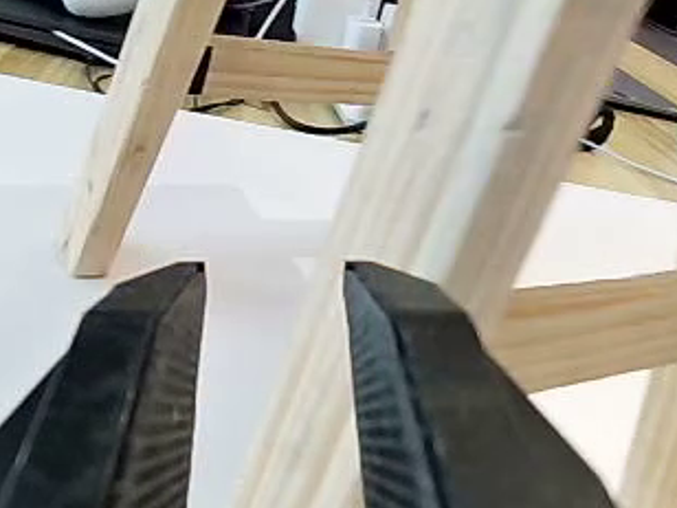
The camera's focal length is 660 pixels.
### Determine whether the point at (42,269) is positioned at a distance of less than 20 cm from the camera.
no

